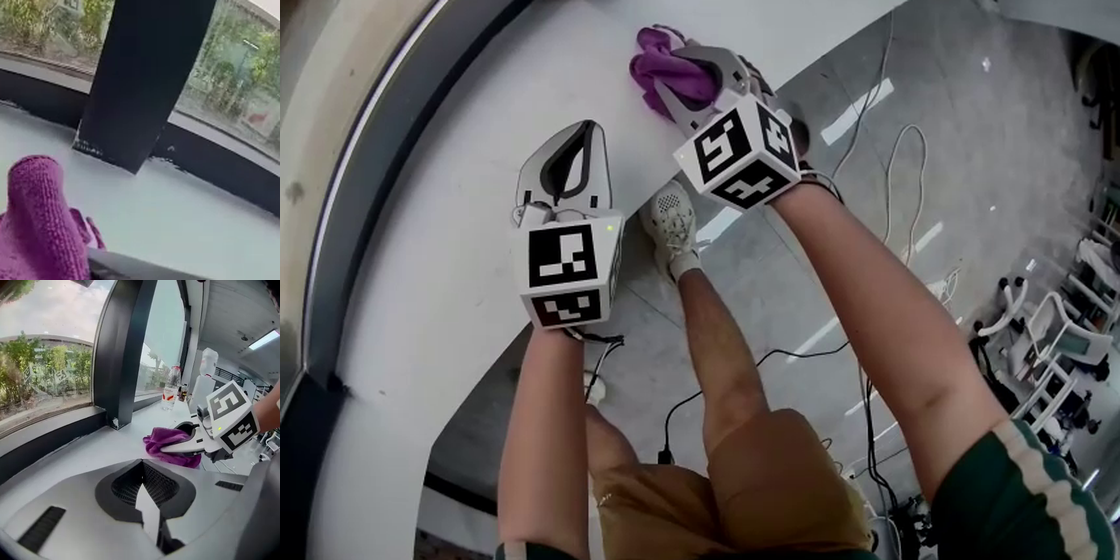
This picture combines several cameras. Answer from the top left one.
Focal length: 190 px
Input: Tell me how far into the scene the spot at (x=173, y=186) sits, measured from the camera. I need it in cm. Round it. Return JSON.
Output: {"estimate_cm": 24}
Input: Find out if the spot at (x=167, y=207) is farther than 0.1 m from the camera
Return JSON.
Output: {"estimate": true}
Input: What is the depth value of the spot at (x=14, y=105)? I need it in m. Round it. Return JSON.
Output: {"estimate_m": 0.22}
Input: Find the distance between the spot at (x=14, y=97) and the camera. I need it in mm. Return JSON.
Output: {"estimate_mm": 213}
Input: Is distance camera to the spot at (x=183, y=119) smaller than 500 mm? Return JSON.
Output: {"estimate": true}
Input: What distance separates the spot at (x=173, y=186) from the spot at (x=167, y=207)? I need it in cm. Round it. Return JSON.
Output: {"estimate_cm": 4}
